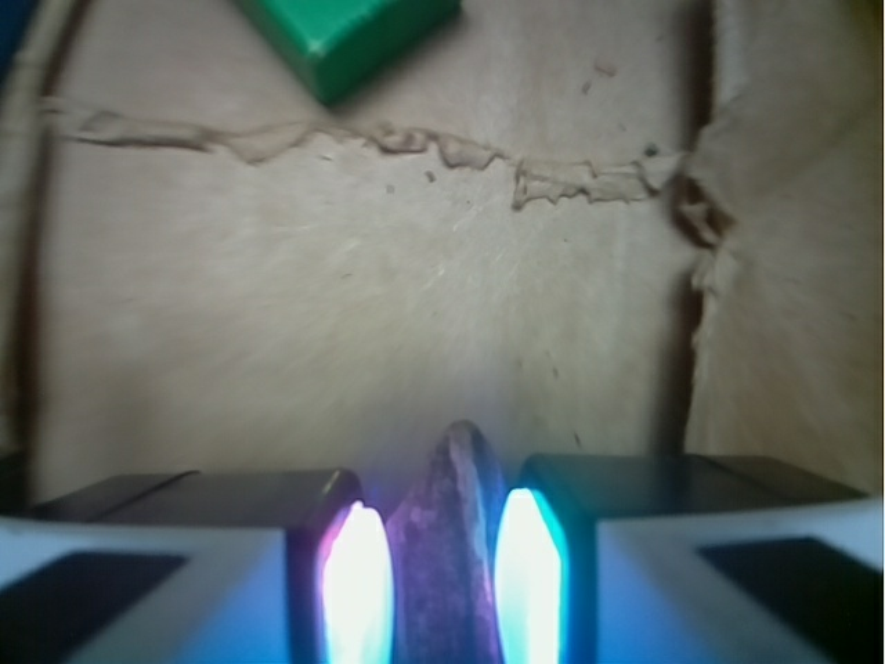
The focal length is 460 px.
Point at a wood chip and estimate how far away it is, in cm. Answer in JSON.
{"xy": [445, 555], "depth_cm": 7.4}
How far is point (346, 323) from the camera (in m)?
0.073
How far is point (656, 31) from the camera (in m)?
0.074
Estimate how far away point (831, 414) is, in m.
0.075
